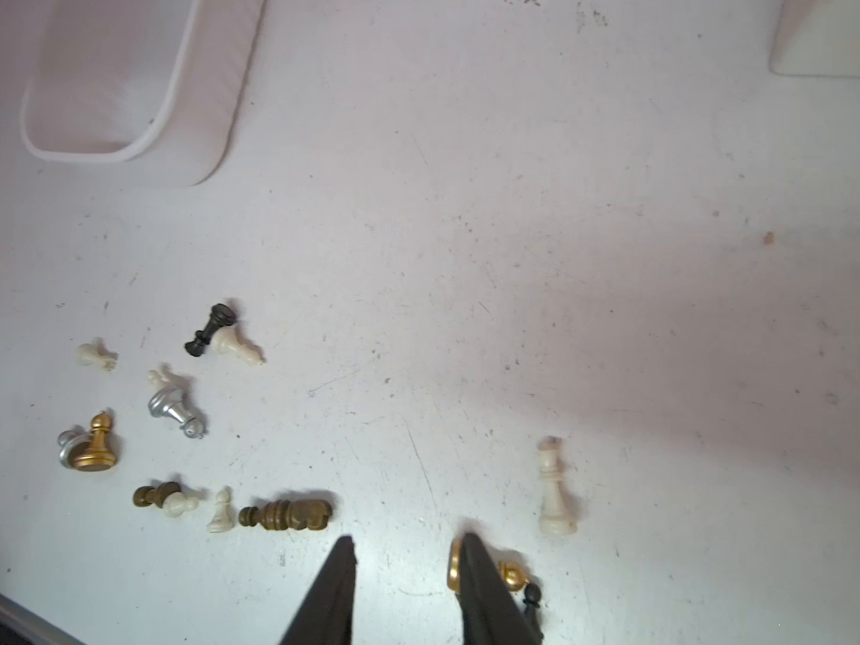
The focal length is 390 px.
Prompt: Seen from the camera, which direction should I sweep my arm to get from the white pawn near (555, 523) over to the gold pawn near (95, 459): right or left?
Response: left

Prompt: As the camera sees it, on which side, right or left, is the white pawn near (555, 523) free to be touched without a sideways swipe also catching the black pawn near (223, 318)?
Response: right

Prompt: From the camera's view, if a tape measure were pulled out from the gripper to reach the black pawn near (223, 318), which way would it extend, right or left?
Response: left

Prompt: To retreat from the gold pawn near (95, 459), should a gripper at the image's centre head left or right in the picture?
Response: right

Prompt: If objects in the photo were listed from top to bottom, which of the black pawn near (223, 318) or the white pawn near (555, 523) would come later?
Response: the white pawn

